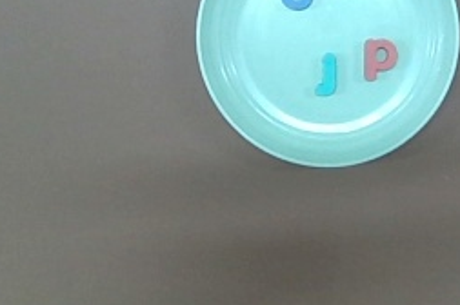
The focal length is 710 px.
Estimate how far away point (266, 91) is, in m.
0.552
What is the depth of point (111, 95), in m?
0.561
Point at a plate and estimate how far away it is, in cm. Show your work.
Location: (330, 20)
Edge pixels: (197, 35), (459, 35)
Span in pixels = 459 - 197 = 262 px
True span: about 19.7 cm
Distance = focal length * true span / span in pixels = 710 * 19.7 / 262 = 53.4 cm
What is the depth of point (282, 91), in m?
0.552
